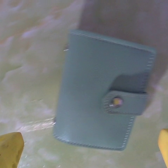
> distance camera the card holder at 103,91
(in mm)
Its depth is about 119 mm.
> Could you tell me the width of the card holder at 103,91 (mm)?
78 mm, roughly.
